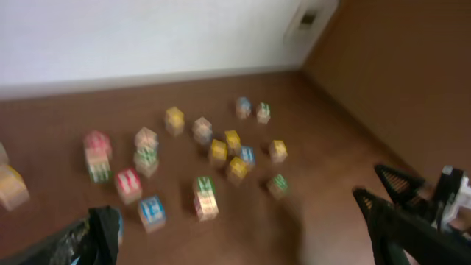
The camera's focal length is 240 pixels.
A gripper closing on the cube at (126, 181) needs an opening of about 1.4 inches.
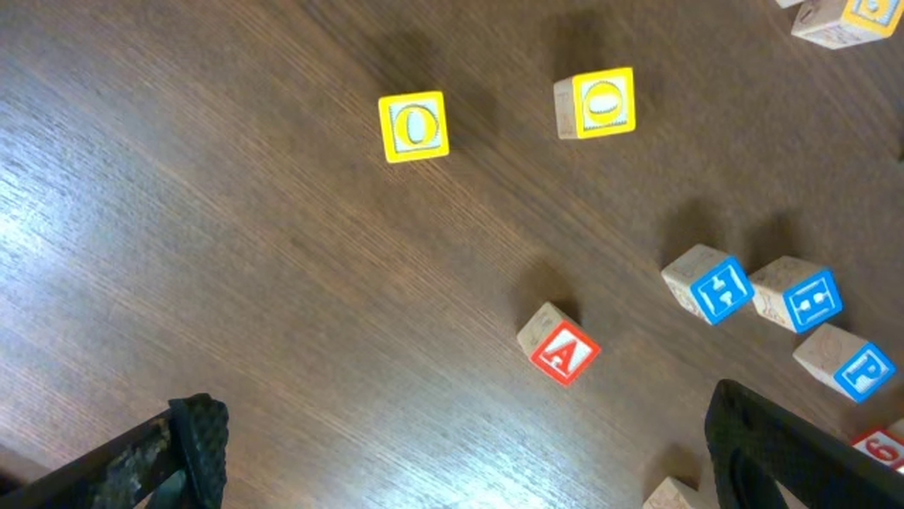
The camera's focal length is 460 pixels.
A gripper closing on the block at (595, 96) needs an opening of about 1.5 inches.
